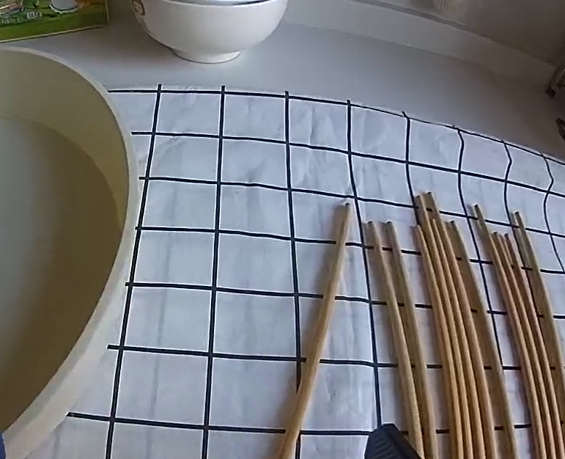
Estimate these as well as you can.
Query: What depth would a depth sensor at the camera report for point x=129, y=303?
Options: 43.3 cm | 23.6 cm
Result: 23.6 cm
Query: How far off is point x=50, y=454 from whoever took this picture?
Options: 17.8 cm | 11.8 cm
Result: 17.8 cm
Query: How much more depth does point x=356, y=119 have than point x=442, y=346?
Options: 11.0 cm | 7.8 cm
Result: 7.8 cm
